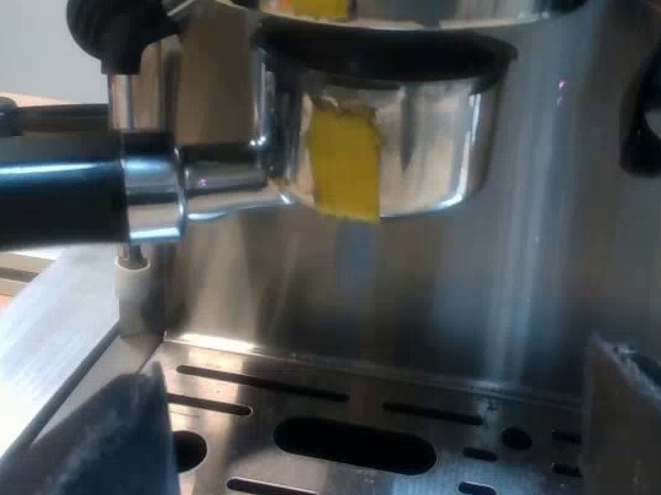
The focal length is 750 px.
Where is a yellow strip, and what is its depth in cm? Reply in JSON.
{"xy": [341, 163], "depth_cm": 16.4}
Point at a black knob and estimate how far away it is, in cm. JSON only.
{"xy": [108, 16], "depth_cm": 23.2}
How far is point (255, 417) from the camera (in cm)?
26.5
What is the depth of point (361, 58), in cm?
15.6
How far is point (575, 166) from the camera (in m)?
0.243
